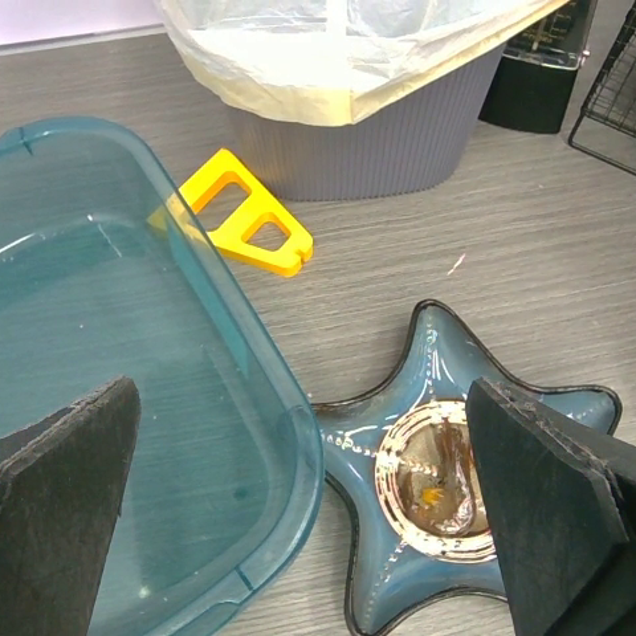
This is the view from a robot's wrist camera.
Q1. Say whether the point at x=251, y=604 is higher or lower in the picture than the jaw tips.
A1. Lower.

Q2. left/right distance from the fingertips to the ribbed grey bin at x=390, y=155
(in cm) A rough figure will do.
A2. 6 centimetres to the right.

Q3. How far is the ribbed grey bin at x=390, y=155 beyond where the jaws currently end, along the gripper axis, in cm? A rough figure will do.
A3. Roughly 30 centimetres.

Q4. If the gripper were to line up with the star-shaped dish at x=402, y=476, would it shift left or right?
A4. Right.

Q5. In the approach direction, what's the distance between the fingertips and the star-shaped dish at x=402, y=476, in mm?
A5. Roughly 82 millimetres.

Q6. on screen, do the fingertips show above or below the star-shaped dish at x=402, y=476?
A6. Above.

